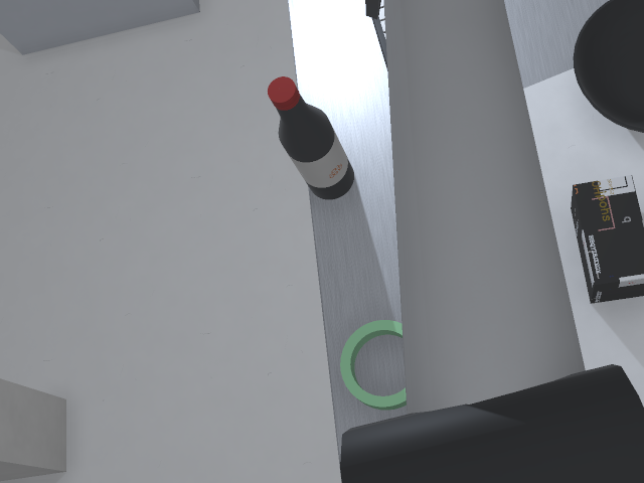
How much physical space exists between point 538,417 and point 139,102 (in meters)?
2.030

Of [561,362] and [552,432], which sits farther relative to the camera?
[561,362]

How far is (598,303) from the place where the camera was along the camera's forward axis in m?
0.971

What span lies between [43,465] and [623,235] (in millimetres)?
1330

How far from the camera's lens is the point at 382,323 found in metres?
0.997

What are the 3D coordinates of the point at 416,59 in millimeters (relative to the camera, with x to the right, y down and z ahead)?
(37, -72, 343)

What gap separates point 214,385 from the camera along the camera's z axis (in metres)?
1.859

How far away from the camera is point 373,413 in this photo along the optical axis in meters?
0.990

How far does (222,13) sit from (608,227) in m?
1.478

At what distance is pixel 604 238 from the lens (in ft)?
3.014

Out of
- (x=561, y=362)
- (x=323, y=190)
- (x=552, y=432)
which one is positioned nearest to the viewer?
(x=552, y=432)

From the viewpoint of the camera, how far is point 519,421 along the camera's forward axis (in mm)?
219

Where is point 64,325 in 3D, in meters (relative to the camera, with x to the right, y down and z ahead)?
(-0.590, 0.193, 1.990)

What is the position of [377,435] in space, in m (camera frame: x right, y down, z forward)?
(0.015, 0.052, 0.234)

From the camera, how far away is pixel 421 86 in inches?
13.02

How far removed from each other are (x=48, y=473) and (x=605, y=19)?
1458 mm

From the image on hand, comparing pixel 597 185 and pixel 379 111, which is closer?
pixel 597 185

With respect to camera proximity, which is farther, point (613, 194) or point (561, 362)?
point (613, 194)

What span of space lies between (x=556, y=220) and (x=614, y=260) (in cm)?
11.7

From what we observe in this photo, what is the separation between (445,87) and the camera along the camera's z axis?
1.060 ft

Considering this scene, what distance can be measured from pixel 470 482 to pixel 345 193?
0.885 meters

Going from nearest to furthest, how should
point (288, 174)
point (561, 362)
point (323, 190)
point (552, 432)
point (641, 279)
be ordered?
1. point (552, 432)
2. point (561, 362)
3. point (641, 279)
4. point (323, 190)
5. point (288, 174)

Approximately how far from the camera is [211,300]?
1.926m
